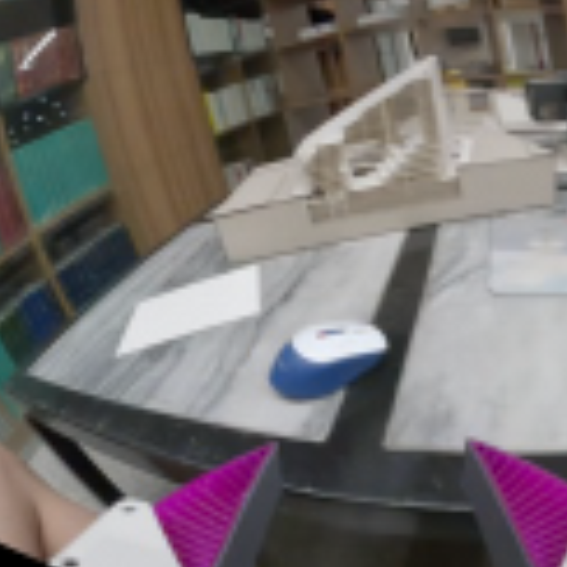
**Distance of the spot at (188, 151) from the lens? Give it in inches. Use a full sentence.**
The spot at (188, 151) is at a depth of 79 in.

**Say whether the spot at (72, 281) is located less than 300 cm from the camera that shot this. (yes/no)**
yes

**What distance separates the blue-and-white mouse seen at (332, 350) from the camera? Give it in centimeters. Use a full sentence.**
The camera sees the blue-and-white mouse seen at (332, 350) at a depth of 35 cm.

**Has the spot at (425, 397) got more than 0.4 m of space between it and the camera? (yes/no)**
no

